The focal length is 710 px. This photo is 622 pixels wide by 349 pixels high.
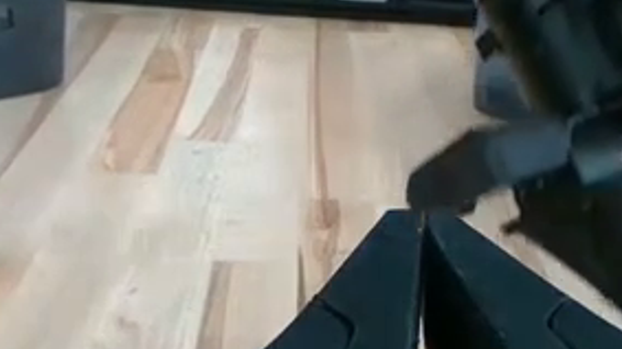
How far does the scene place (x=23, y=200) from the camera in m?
0.412

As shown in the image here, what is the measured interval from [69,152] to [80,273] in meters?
0.126

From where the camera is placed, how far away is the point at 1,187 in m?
0.422

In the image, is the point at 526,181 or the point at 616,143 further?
the point at 616,143

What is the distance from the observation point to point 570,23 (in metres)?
0.252

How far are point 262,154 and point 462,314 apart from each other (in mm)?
397

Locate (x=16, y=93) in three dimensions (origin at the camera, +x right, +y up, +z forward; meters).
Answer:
(-0.211, 0.060, 0.529)

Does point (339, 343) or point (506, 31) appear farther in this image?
point (506, 31)

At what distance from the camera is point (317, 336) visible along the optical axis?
0.069 m

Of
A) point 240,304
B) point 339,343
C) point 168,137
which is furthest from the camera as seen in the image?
point 168,137

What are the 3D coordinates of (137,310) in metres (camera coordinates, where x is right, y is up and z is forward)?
(-0.079, -0.062, 0.339)

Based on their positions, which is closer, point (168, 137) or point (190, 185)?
point (190, 185)

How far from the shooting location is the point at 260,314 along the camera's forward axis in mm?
340

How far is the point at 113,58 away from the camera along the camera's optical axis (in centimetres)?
60.3

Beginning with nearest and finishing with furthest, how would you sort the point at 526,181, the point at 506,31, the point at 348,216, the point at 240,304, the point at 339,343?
1. the point at 339,343
2. the point at 526,181
3. the point at 506,31
4. the point at 240,304
5. the point at 348,216

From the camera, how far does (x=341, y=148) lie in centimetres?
48.9

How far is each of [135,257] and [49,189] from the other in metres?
0.085

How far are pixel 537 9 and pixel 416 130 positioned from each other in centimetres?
26.4

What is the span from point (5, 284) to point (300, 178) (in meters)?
0.176

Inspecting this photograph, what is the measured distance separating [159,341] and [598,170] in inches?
7.86

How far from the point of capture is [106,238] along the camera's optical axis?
385 millimetres

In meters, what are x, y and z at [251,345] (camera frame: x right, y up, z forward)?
(-0.025, -0.075, 0.323)

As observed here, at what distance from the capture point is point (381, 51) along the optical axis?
0.662 metres
